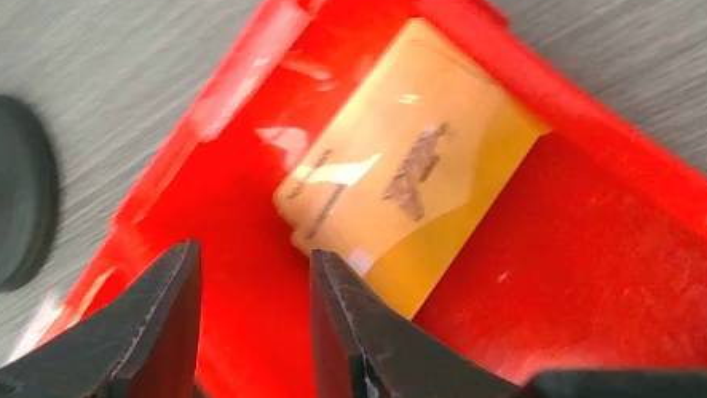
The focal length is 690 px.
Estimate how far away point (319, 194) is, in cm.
25.6
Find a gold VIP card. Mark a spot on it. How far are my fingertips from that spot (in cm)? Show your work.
Where the fingertips would meet: pixel (248, 261), depth ~ 14.9 cm
Gold VIP card: pixel (396, 181), depth ~ 24.0 cm
Forward = object depth - fingertip depth = 24.0 - 14.9 = 9.1 cm
Right of the fingertips ~ 5.0 cm
Down from the fingertips ~ -1.7 cm
Distance = sqrt(forward**2 + right**2 + down**2) = sqrt(9.1**2 + 5.0**2 + (-1.7)**2) = 10.5 cm
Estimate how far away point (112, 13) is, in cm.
33.8
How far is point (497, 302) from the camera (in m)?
0.235
